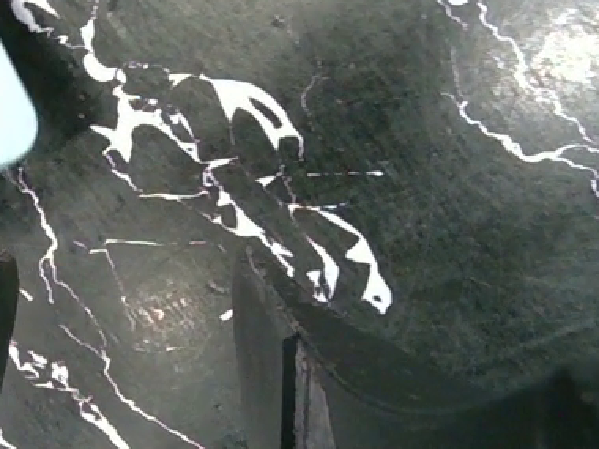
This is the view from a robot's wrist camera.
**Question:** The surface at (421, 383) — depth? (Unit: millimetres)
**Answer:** 81 mm.

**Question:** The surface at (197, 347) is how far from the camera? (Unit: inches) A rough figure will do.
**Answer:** 9 in.

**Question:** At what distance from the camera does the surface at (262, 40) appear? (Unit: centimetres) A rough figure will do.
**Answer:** 17 cm.

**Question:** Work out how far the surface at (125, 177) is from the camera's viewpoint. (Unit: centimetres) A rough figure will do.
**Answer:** 20 cm.

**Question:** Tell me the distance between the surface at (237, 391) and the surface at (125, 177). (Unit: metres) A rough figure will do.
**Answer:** 0.08 m.

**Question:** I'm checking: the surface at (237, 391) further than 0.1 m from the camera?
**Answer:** Yes.

